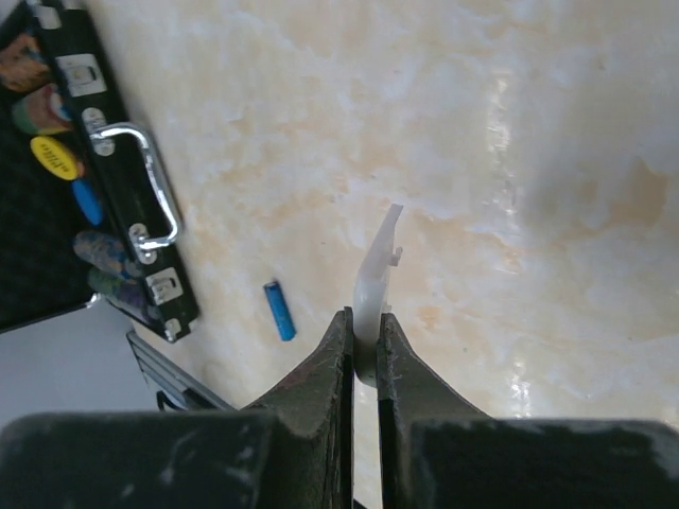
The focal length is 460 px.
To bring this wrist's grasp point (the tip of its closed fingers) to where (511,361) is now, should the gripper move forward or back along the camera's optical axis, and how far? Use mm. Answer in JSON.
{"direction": "forward", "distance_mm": 44}

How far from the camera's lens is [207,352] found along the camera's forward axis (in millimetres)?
503

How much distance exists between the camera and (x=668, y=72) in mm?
113

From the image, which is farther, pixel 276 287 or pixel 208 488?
pixel 276 287

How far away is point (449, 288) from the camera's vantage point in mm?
204

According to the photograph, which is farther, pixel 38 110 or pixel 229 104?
pixel 38 110

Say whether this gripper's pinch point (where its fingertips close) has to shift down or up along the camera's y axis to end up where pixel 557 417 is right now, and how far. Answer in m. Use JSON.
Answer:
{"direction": "down", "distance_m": 0.048}

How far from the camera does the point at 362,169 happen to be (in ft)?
0.71

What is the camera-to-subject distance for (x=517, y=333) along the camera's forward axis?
184 mm

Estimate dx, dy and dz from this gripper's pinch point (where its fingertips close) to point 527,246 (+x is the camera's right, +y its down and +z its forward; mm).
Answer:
(60, -24, 17)

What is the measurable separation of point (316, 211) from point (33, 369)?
2.091ft

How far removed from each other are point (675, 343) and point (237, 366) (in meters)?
0.39

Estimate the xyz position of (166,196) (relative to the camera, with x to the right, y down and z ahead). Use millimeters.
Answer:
(-141, -47, 391)

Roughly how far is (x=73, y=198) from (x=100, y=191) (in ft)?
0.60

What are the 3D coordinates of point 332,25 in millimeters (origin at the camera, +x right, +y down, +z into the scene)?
(-3, -97, 195)

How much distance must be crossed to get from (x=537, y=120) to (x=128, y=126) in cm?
32.5

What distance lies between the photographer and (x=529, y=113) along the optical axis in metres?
0.15

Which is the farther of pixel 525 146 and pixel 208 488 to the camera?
pixel 525 146

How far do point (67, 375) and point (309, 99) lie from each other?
687 millimetres

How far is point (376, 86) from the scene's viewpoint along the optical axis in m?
0.19

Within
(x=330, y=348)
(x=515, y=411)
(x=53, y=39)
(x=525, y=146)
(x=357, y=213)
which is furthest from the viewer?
(x=53, y=39)

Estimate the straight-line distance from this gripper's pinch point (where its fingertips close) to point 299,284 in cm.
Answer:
15.6

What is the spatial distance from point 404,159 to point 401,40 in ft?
0.15

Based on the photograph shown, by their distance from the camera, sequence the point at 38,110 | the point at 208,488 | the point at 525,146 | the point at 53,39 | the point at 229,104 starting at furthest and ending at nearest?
the point at 38,110 → the point at 53,39 → the point at 229,104 → the point at 525,146 → the point at 208,488

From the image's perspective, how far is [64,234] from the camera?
1.897 ft

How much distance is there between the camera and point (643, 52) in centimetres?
11.6

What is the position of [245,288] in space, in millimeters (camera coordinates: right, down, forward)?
(-72, 27, 367)
